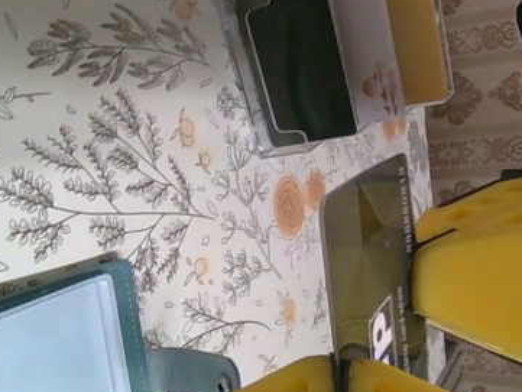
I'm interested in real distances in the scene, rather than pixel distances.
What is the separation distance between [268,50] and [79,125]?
0.12 m

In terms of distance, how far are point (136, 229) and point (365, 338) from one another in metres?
0.17

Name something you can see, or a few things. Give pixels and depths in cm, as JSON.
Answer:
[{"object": "yellow card", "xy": [411, 8], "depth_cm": 32.2}, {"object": "white card", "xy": [362, 51], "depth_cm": 32.1}]

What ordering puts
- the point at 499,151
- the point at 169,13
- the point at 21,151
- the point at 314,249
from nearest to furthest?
the point at 21,151, the point at 169,13, the point at 314,249, the point at 499,151

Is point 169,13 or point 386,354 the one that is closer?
point 386,354

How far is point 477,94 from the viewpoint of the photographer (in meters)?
0.68

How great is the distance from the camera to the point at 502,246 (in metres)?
0.12

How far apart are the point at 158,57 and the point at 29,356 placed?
14.1 cm

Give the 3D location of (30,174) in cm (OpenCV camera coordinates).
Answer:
(-8.1, -0.8, 21.2)

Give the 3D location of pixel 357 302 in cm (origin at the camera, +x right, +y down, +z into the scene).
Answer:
(1.8, 2.0, 10.5)

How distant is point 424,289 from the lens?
12.7 cm

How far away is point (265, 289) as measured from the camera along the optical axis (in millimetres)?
340

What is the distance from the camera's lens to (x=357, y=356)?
0.343ft

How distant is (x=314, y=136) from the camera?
12.97 inches

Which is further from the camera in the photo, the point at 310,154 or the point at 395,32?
the point at 310,154

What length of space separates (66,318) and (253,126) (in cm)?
16.5

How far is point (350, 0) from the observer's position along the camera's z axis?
1.016 ft

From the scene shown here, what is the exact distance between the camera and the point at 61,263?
0.22 meters
